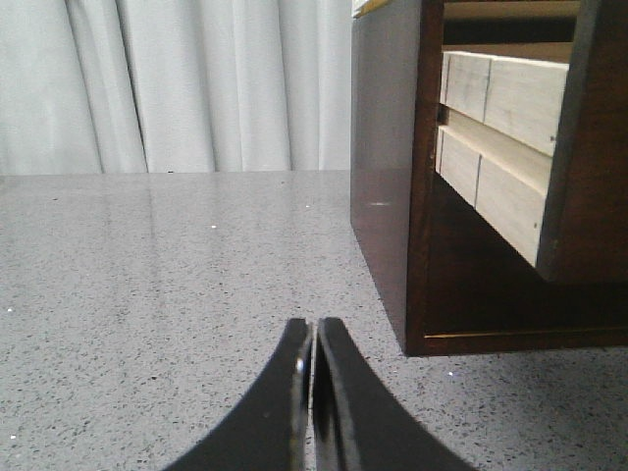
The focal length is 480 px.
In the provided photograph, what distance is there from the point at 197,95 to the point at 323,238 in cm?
35.7

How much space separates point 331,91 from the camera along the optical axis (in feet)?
2.356

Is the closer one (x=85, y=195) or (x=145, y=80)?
(x=85, y=195)

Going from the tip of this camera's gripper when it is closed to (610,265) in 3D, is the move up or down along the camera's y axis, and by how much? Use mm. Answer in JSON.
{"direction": "up", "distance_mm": 19}

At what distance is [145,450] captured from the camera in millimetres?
230

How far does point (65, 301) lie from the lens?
37.4 centimetres

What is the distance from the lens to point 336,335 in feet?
0.333

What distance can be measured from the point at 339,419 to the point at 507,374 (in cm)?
23.7

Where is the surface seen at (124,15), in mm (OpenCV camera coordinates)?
(-266, -281, 683)

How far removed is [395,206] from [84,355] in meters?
0.215

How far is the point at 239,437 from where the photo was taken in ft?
0.220

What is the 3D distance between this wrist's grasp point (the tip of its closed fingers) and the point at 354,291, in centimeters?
26.3

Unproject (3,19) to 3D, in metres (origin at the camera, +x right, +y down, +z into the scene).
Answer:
(-0.433, -0.274, 0.678)

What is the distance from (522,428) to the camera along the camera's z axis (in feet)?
0.781

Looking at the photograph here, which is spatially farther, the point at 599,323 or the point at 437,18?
the point at 599,323

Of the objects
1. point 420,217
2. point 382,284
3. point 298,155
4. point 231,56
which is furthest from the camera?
point 298,155

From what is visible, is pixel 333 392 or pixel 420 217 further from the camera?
pixel 420 217

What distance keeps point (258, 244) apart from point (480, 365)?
0.815 ft

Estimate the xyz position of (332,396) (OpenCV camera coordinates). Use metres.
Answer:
(0.003, 0.031, 0.082)

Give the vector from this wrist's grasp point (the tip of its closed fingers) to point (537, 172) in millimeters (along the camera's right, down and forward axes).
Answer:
(69, -47, 35)

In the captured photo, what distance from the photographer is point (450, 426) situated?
0.790 feet

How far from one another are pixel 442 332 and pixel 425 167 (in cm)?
10.2

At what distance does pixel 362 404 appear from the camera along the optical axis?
7.7cm

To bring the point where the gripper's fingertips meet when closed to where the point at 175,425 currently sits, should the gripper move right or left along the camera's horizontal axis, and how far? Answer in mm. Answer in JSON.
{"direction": "left", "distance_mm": 70}

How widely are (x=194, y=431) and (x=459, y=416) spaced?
133 mm

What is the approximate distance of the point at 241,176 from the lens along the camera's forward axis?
735 millimetres

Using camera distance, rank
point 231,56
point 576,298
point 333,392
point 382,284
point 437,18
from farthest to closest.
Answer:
point 231,56, point 382,284, point 576,298, point 437,18, point 333,392
